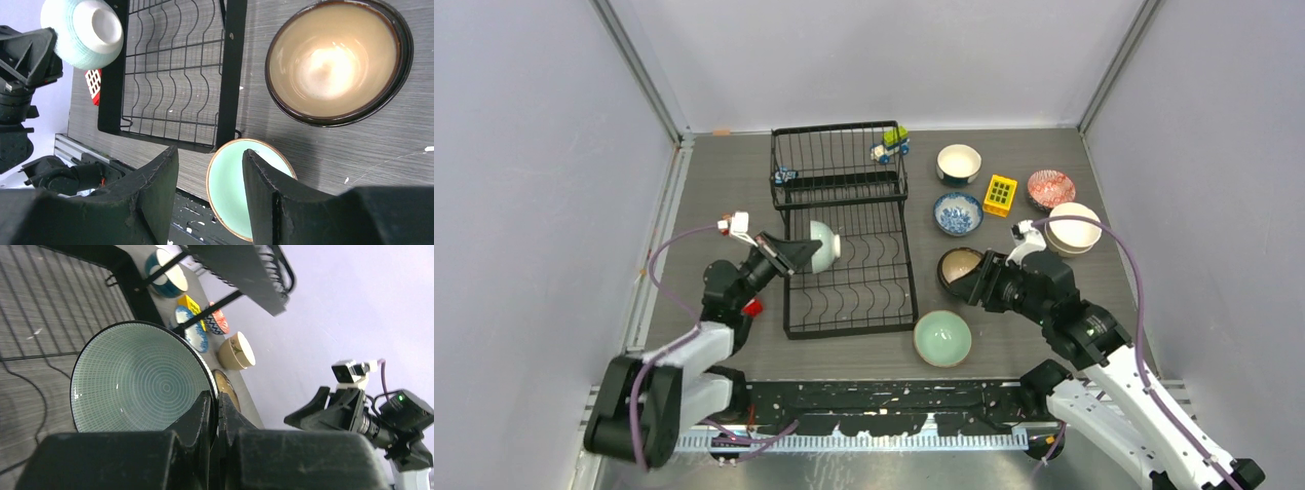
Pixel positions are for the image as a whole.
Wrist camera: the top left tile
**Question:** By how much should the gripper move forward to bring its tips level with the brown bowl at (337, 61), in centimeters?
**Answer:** About 12.4 cm.

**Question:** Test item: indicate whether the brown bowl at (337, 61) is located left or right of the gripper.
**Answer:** Right.

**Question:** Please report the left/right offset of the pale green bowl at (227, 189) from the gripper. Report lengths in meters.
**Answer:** 0.021 m to the right.

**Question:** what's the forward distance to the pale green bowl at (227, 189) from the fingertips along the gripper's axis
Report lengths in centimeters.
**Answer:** About 4.3 cm.

